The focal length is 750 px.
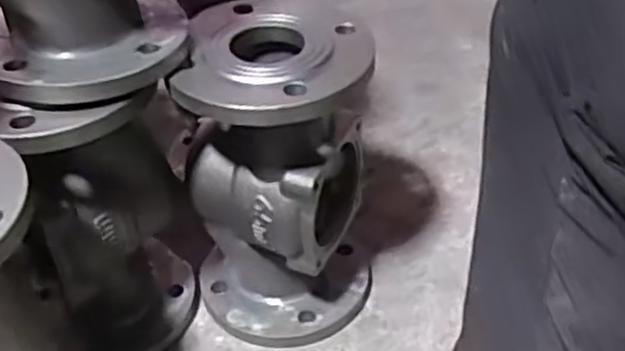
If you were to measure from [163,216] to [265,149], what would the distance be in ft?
0.415

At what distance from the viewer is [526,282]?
1.572ft

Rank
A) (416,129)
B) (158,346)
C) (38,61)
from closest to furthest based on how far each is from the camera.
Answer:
1. (38,61)
2. (158,346)
3. (416,129)

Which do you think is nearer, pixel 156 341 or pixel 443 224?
pixel 156 341

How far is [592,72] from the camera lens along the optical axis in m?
0.369

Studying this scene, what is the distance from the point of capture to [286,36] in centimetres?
66.1

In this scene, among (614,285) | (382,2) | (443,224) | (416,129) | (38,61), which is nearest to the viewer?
(614,285)

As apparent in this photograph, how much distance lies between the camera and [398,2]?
1.448 meters

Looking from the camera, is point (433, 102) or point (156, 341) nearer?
point (156, 341)

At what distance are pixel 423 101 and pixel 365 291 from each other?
1.228ft

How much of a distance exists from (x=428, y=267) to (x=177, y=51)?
0.402m

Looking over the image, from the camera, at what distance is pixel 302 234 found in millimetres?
679

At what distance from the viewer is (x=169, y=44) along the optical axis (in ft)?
1.904

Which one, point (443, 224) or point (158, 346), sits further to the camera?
point (443, 224)

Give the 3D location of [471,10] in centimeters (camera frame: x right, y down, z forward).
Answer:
(27.5, -28.5, 131.6)

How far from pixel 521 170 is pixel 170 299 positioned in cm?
46.1

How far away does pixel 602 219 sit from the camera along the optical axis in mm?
406

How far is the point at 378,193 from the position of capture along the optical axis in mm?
910

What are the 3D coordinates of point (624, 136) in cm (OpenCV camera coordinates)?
(15.9, -2.0, 38.7)

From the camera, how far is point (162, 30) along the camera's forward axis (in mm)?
618

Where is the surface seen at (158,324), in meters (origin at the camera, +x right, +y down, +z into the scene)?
(-0.161, 0.156, 0.783)

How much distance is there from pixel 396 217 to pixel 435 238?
2.13 inches

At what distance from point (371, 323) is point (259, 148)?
0.740 feet
